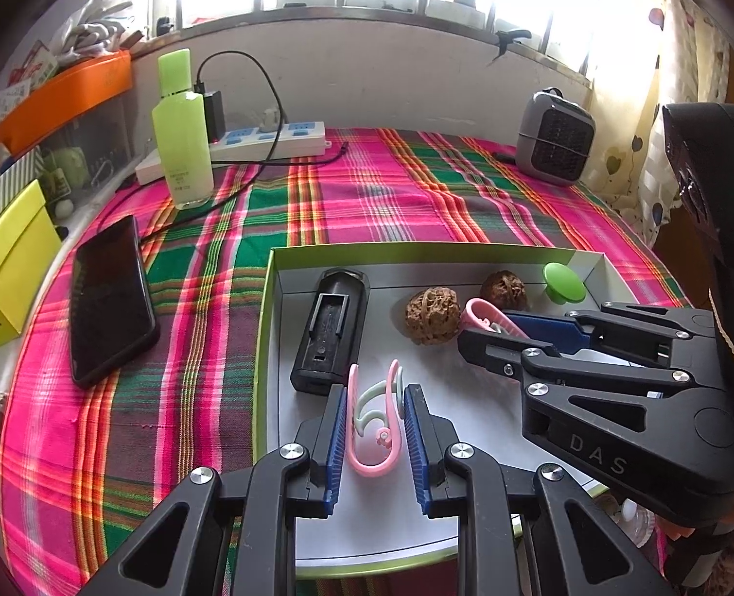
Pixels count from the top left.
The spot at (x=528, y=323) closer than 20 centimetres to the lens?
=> Yes
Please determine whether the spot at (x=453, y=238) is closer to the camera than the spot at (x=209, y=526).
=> No
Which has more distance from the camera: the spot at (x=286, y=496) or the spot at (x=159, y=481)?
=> Probably the spot at (x=159, y=481).
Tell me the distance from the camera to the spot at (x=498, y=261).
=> I'd say 17.6 centimetres.
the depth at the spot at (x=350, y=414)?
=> The spot at (x=350, y=414) sits about 10.8 centimetres away.
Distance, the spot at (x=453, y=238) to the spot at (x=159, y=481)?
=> Roughly 25.1 centimetres.
